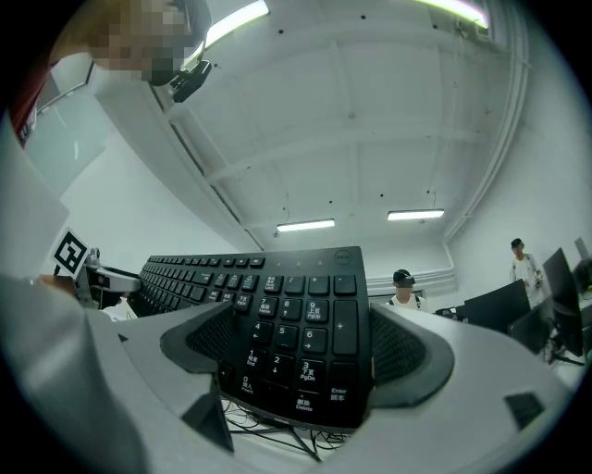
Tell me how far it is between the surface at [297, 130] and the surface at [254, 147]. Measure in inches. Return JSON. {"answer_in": 31}
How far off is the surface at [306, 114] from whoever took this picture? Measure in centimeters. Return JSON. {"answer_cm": 165}
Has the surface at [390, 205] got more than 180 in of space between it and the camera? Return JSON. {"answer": false}
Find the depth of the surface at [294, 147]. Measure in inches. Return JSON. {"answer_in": 77}
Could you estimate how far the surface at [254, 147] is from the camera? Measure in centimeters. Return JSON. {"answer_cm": 214}
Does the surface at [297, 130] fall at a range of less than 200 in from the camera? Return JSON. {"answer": true}
